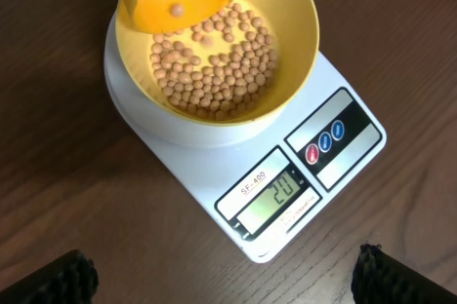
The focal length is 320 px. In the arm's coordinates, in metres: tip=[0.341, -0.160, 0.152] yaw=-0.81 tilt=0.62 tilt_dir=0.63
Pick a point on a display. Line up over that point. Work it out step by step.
Display: at (283, 189)
Where the gripper would land: (205, 231)
Error right in the image ≈ 0.059 m
Error up in the image ≈ 0.033 m
Image right, in the arm's axes = (cos(yaw), sin(yaw)) = (cos(-0.81), sin(-0.81)) = (0.689, -0.724)
Image up, in the arm's axes = (-sin(yaw), cos(yaw)) = (0.724, 0.689)
Move = error right × image right + error up × image up = 0.059 × (0.689, -0.724) + 0.033 × (0.724, 0.689) = (0.065, -0.020) m
Goal = tip + move = (0.341, -0.160) + (0.065, -0.020) = (0.406, -0.180) m
Length of the move = √(0.065² + (-0.020)²) = 0.068 m
Lined up before the move (within 0.02 m)? 0.068 ≥ 0.02, so no
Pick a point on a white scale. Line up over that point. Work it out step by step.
White scale: at (261, 181)
Where the gripper would land: (205, 231)
Error right in the image ≈ 0.041 m
Error up in the image ≈ 0.038 m
Image right, in the arm's axes = (cos(yaw), sin(yaw)) = (cos(-0.81), sin(-0.81)) = (0.689, -0.724)
Image up, in the arm's axes = (-sin(yaw), cos(yaw)) = (0.724, 0.689)
Move = error right × image right + error up × image up = 0.041 × (0.689, -0.724) + 0.038 × (0.724, 0.689) = (0.056, -0.004) m
Goal = tip + move = (0.341, -0.160) + (0.056, -0.004) = (0.397, -0.164) m
Length of the move = √(0.056² + (-0.004)²) = 0.056 m
Lined up before the move (within 0.02 m)? 0.056 ≥ 0.02, so no
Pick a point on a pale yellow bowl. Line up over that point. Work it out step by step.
Pale yellow bowl: at (278, 0)
Where the gripper would land: (205, 231)
Error right in the image ≈ 0.044 m
Error up in the image ≈ 0.156 m
Image right, in the arm's axes = (cos(yaw), sin(yaw)) = (cos(-0.81), sin(-0.81)) = (0.689, -0.724)
Image up, in the arm's axes = (-sin(yaw), cos(yaw)) = (0.724, 0.689)
Move = error right × image right + error up × image up = 0.044 × (0.689, -0.724) + 0.156 × (0.724, 0.689) = (0.143, 0.076) m
Goal = tip + move = (0.341, -0.160) + (0.143, 0.076) = (0.484, -0.084) m
Length of the move = √(0.143² + 0.076²) = 0.162 m
Lined up before the move (within 0.02 m)? 0.162 ≥ 0.02, so no
